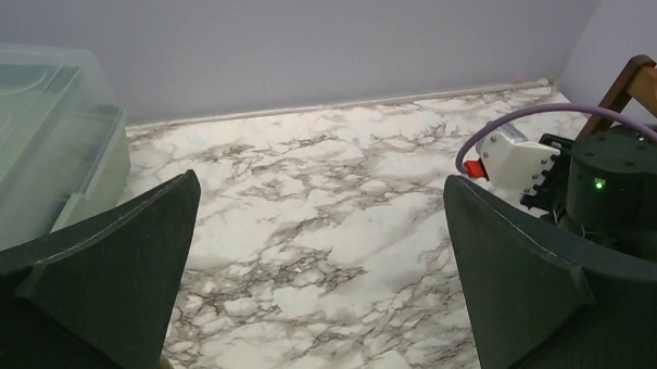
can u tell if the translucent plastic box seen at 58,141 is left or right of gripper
Left

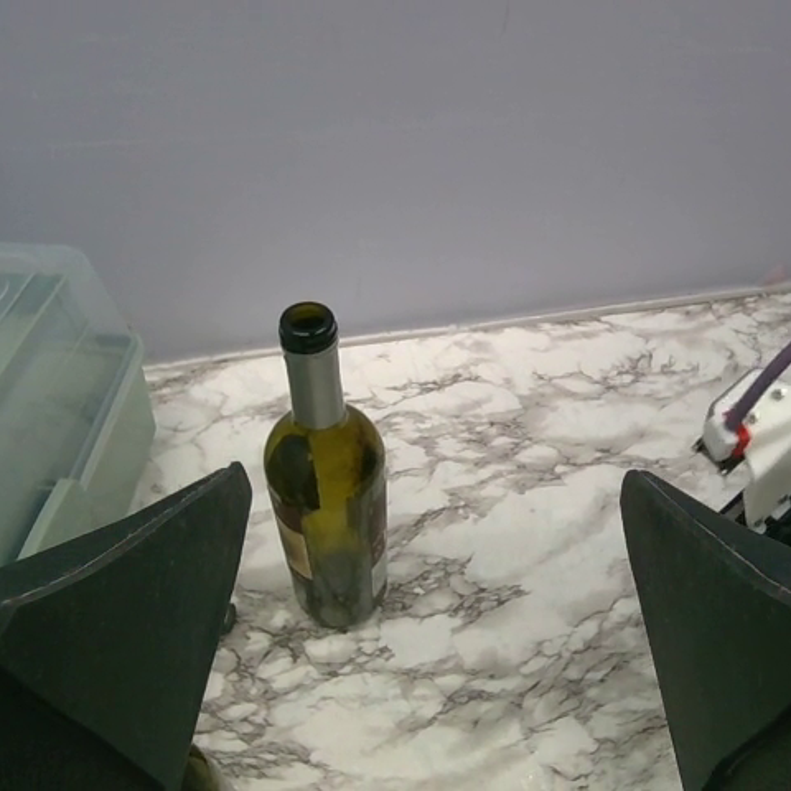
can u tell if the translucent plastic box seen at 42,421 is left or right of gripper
Left

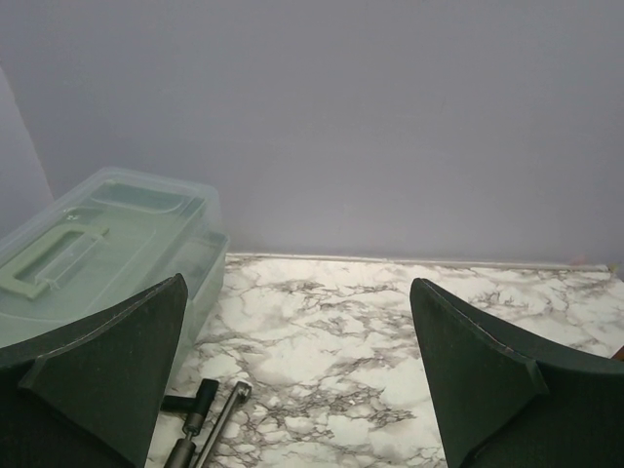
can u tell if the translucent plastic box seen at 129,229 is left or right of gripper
Left

